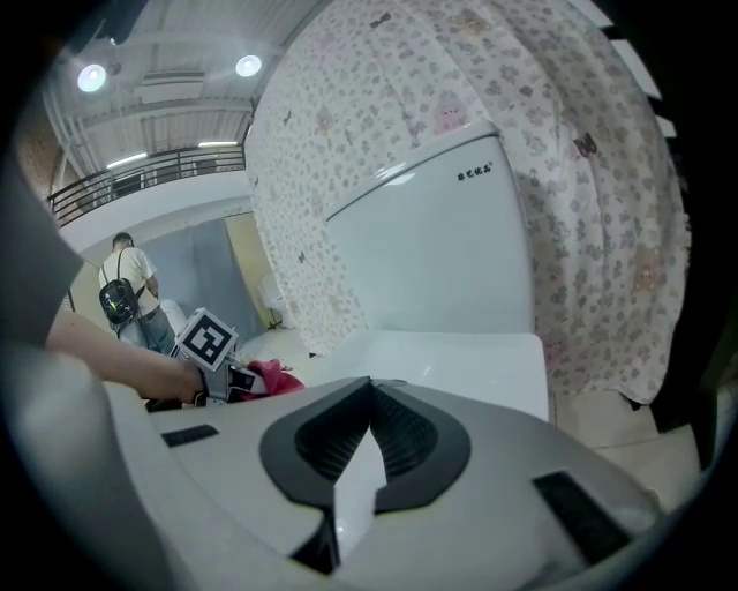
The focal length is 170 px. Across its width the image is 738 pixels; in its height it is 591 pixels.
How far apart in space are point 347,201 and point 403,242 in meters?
0.140

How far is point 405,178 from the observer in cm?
23.6

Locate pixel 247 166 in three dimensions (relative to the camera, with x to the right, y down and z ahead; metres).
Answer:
(-0.974, -0.993, 1.017)

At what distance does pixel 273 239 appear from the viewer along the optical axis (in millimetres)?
1097

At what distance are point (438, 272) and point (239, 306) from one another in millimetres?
2597

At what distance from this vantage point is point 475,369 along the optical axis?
0.183m

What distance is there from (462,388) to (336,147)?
30.08 inches

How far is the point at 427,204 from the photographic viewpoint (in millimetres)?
236

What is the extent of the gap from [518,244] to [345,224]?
12.02 inches

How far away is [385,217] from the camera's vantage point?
28.5 cm

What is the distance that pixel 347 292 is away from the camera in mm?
807

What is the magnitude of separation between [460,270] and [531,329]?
15.1 centimetres

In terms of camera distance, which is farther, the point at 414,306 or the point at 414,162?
the point at 414,306

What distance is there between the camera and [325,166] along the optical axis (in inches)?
22.93

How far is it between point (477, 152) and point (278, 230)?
113.6 centimetres

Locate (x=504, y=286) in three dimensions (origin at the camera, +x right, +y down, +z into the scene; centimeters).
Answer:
(19.5, -0.9, 21.8)

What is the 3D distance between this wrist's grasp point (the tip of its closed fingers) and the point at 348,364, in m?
0.213

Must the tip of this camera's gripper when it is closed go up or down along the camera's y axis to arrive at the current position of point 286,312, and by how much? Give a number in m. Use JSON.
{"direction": "down", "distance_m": 0.198}

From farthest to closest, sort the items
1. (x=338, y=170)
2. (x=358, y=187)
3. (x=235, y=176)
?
(x=235, y=176), (x=338, y=170), (x=358, y=187)

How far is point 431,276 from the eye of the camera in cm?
28.0

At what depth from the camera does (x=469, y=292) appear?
0.826ft

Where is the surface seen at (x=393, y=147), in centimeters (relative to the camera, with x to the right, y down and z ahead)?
(6.6, -42.4, 41.7)

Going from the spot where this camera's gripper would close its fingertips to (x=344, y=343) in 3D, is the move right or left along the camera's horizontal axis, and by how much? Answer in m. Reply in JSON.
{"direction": "left", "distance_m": 0.052}

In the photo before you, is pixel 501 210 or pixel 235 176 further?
pixel 235 176

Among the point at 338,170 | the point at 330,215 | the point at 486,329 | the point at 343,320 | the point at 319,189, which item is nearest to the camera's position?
the point at 486,329

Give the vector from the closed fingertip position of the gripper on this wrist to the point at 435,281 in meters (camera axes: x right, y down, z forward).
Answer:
(0.114, -0.072, 0.173)
